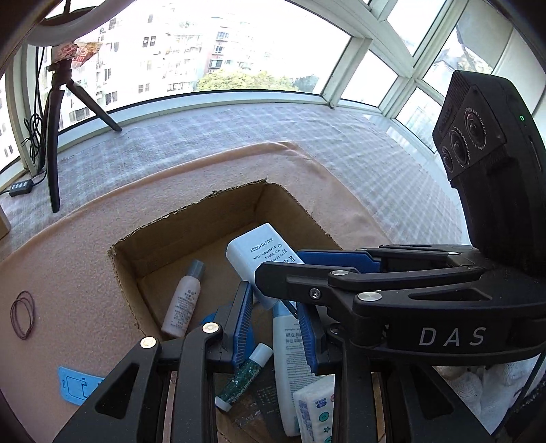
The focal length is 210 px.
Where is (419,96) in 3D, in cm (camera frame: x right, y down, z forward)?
(94.5, -88.0, 89.6)

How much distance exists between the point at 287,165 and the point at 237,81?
0.302m

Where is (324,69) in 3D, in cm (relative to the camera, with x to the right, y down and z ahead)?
(17.5, -56.5, 55.3)

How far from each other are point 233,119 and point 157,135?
16.6cm

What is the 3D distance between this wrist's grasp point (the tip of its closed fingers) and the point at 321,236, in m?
0.085

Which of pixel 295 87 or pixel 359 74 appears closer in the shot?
pixel 295 87

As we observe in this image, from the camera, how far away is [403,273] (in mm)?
68

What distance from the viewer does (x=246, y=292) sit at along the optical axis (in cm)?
10.7

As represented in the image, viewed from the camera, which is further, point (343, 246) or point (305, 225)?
point (343, 246)

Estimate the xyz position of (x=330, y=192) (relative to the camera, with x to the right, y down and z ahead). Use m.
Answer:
(0.095, -0.067, 0.339)

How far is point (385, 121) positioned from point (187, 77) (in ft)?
3.608

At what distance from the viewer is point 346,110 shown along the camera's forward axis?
736 millimetres

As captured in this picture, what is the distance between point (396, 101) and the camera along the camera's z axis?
98.8 cm

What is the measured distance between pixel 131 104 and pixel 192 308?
0.412 meters

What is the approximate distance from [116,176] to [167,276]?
177mm

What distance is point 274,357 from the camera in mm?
155

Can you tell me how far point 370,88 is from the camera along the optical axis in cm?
83.3

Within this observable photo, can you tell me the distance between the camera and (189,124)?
0.335 metres

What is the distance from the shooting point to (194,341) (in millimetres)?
67

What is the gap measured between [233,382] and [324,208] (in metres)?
0.260

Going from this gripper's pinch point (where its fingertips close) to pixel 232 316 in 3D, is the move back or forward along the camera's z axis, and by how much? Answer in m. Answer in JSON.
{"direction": "back", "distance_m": 0.046}

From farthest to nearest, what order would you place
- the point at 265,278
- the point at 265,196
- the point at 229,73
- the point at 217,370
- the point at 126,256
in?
the point at 229,73 > the point at 265,196 > the point at 126,256 > the point at 265,278 > the point at 217,370

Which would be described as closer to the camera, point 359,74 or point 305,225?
point 305,225

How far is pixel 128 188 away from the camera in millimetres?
217

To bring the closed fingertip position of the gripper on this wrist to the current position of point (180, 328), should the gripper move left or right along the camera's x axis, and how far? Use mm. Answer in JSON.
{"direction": "left", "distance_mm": 73}

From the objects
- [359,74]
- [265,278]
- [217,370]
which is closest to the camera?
[217,370]

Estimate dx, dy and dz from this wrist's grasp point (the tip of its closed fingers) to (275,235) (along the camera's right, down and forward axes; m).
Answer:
(0.001, -0.032, 0.002)
